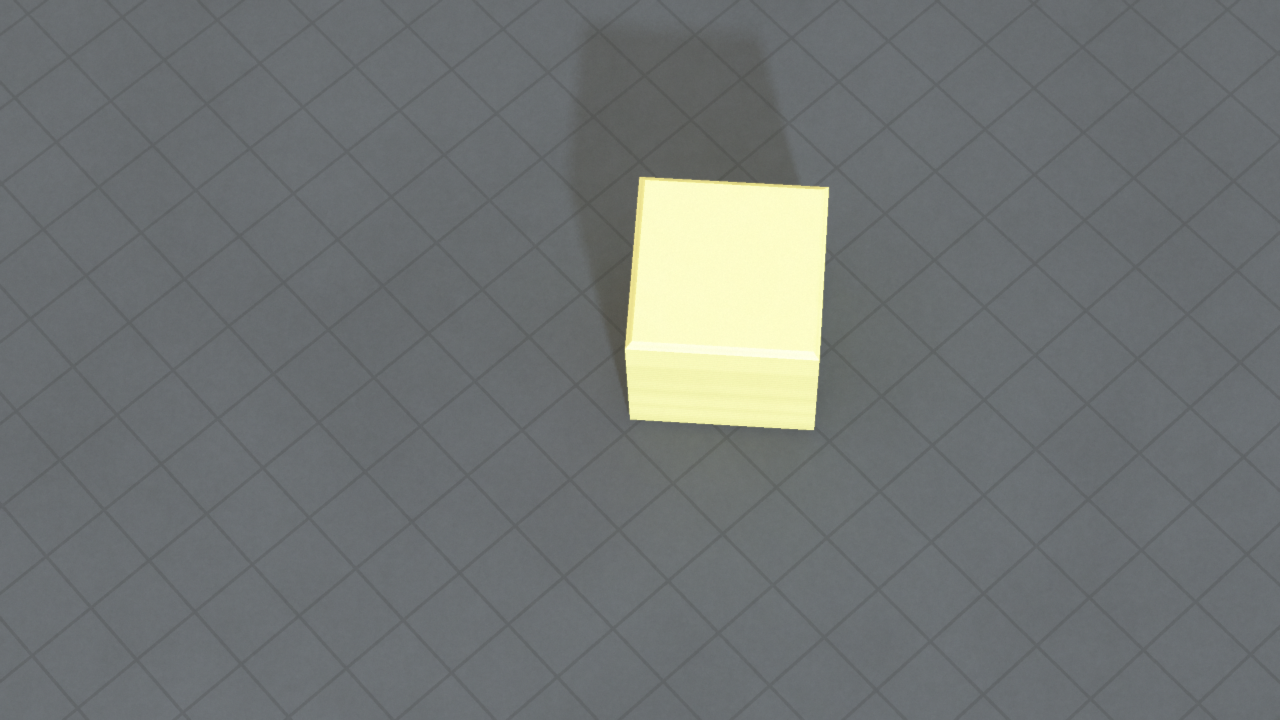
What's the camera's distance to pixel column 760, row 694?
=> 0.412m
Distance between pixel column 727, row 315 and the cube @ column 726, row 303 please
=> 0.002m
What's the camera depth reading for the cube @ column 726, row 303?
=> 0.407m
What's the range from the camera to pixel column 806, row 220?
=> 0.412m
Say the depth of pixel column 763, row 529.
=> 0.422m
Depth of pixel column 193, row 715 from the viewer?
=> 0.413m
